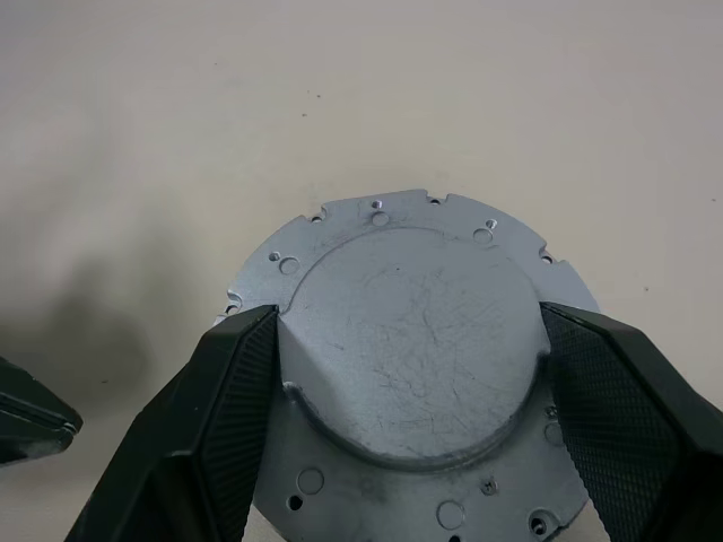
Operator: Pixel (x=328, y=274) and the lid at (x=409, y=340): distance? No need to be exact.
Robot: 1 inch
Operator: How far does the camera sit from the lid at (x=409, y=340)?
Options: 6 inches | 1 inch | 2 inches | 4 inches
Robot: 4 inches
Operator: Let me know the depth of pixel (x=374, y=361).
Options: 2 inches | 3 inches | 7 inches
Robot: 3 inches
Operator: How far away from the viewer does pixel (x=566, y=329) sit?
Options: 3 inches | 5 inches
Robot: 3 inches
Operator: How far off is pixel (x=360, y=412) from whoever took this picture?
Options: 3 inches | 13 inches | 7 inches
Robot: 3 inches
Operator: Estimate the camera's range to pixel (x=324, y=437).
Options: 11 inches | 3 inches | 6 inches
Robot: 3 inches
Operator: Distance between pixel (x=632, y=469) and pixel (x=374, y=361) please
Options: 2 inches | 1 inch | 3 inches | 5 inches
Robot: 2 inches
